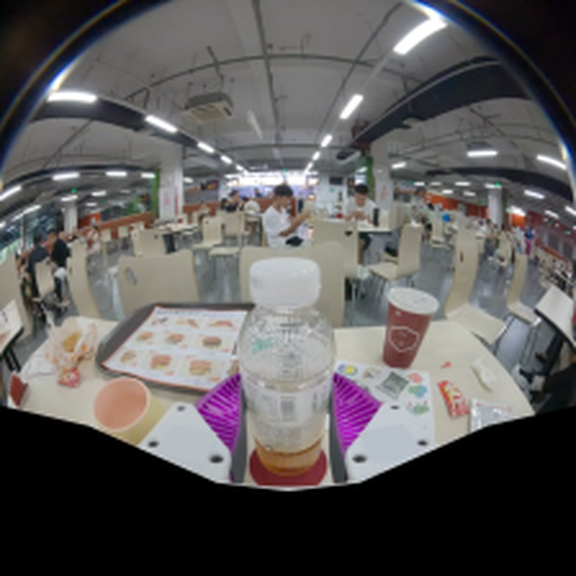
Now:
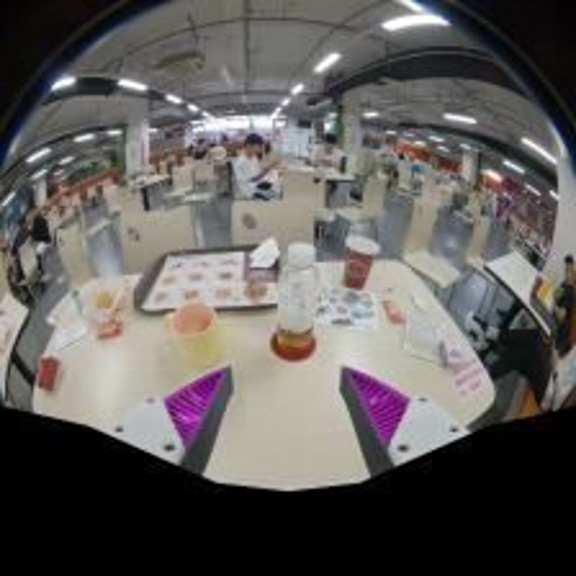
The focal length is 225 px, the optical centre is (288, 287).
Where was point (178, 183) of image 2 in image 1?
[208, 235]
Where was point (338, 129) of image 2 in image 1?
[368, 182]
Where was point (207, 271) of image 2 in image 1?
[191, 332]
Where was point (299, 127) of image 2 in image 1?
[331, 183]
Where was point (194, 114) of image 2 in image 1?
[227, 167]
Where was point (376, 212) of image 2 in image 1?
[413, 266]
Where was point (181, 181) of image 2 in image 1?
[211, 233]
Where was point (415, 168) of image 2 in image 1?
[446, 217]
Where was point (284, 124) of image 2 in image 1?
[316, 181]
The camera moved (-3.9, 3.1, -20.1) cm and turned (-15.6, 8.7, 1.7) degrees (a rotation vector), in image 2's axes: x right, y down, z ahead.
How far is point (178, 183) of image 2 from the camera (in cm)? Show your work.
Match in image 1: (208, 235)
Lens distortion: too large to triangulate
Depth by eye ≈ 305.0 cm
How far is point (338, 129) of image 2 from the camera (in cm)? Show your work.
Match in image 1: (368, 182)
Lens distortion: too large to triangulate
Depth by eye ≈ 561.7 cm
